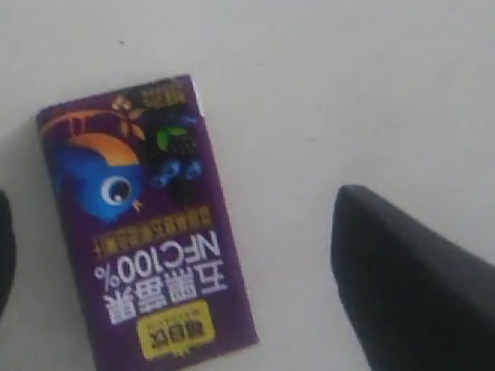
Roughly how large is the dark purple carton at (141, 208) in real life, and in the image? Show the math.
Actual span ≈ 7.7 cm
Endpoints: (113, 92), (180, 368)
Span in pixels = √((180 − 113)² + (368 − 92)²) = 284 px
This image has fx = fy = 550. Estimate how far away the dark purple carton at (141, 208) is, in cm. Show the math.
Distance = focal length × actual span / span in pixels = 550 × 7.7 / 284 = 14.9 cm
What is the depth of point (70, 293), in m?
0.17
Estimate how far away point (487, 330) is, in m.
0.07
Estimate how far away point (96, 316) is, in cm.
14.6
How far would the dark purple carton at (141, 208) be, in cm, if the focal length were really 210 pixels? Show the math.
Distance = focal length × actual span / span in pixels = 210 × 7.7 / 284 = 5.7 cm
